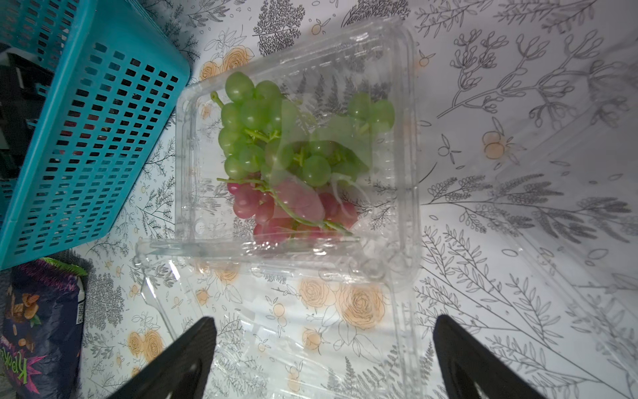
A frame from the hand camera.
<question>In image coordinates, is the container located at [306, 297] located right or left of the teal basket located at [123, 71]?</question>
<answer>right</answer>
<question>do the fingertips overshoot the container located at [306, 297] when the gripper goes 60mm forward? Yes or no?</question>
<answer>no</answer>
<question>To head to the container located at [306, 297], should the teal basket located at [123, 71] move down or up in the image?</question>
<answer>down</answer>
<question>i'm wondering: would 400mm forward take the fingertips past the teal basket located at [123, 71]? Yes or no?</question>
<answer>yes</answer>
